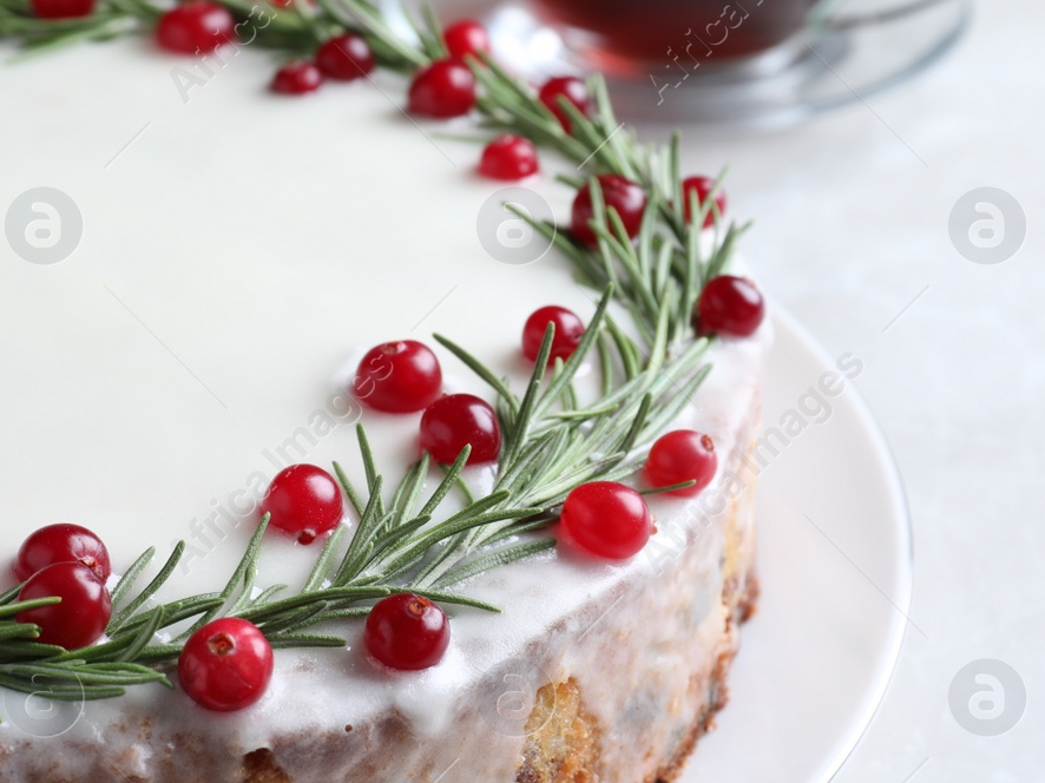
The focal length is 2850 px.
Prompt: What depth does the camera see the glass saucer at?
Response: 68.3cm

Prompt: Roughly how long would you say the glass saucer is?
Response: 13.5cm

